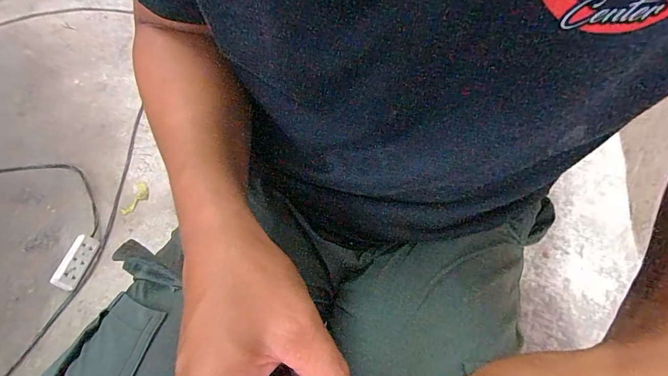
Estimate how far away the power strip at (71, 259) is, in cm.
73.4
